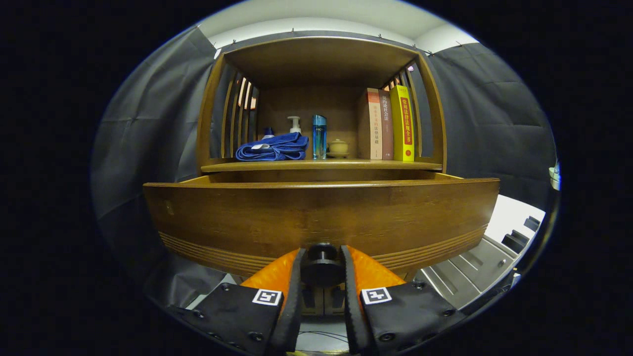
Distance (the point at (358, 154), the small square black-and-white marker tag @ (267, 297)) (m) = 0.644
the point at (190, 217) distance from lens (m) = 0.141
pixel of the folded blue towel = (273, 148)
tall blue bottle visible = yes
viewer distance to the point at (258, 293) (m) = 0.062
